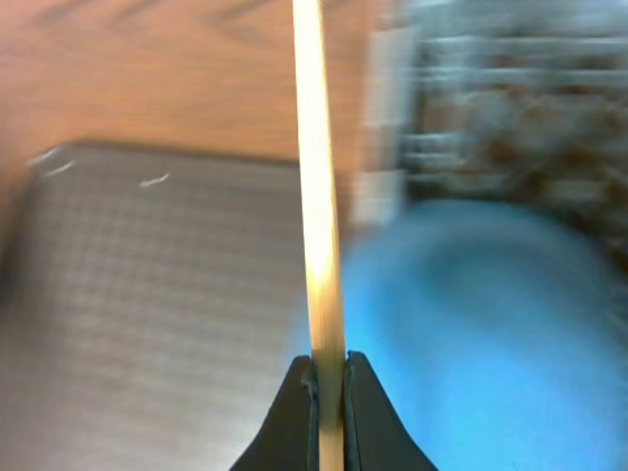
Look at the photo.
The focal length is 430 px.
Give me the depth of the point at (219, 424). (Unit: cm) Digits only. 32.4
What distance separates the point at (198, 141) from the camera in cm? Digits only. 38.5
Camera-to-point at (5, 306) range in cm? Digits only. 38.4
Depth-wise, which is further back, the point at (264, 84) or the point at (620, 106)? point at (264, 84)
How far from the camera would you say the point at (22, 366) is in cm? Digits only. 36.8
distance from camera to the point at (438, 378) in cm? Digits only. 18.6
